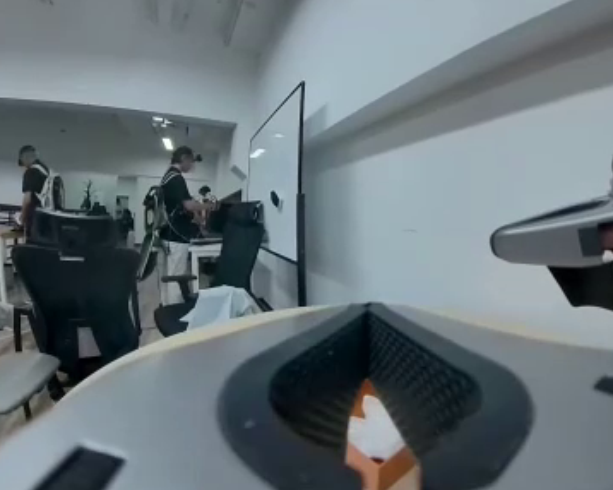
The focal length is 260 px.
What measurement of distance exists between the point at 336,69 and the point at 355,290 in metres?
1.123

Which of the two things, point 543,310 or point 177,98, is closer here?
point 543,310

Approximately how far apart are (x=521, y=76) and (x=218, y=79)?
3152 millimetres

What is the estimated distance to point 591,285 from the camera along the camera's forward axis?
129 millimetres

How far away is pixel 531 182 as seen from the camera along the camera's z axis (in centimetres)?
49.1

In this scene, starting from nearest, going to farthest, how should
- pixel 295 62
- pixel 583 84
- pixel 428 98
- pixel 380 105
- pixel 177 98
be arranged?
1. pixel 583 84
2. pixel 428 98
3. pixel 380 105
4. pixel 295 62
5. pixel 177 98

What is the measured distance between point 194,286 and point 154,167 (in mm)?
3223

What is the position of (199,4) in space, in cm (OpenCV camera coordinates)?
(-130.9, -242.7, 199.2)

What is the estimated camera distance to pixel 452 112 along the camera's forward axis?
0.677 meters

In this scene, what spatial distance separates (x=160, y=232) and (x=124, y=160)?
3.053m

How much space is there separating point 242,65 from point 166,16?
106.4 cm

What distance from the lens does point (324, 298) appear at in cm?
166.5

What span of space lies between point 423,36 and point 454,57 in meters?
0.168

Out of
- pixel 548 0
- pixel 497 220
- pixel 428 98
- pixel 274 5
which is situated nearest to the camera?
pixel 548 0

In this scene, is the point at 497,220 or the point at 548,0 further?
the point at 497,220

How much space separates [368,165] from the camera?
114.3 cm

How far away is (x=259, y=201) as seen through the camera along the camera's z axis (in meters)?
1.771

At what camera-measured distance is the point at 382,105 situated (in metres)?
0.858

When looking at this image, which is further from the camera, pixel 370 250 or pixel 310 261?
pixel 310 261

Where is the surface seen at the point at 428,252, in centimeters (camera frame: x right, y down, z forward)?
(42.9, 4.1, 86.2)

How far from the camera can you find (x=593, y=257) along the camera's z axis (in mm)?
100

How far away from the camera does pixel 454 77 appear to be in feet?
1.936

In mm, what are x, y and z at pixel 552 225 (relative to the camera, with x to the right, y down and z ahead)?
(154, -4, 120)
